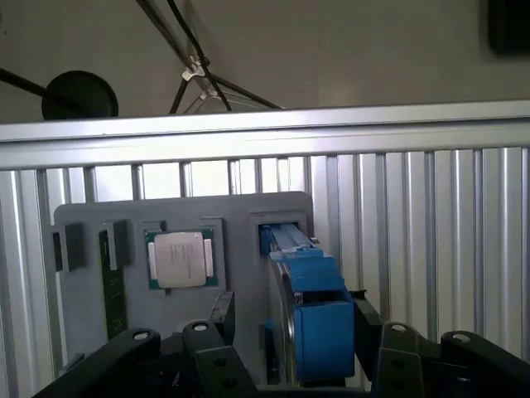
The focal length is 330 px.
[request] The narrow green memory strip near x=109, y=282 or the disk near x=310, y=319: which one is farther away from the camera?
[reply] narrow green memory strip
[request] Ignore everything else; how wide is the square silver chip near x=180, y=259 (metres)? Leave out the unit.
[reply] 0.038
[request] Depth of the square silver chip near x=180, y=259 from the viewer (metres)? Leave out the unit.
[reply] 0.246
